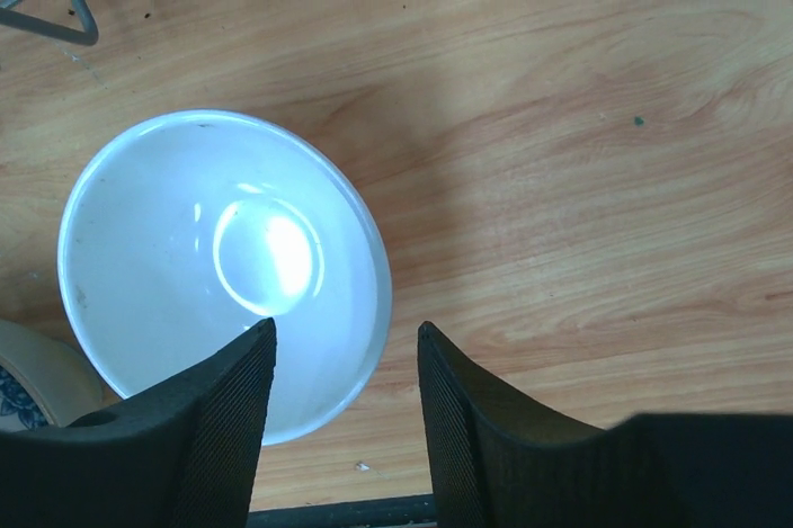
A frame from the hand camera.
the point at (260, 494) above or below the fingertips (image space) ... below
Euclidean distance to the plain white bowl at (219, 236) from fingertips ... 8 cm
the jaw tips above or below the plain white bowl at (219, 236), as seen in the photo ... below
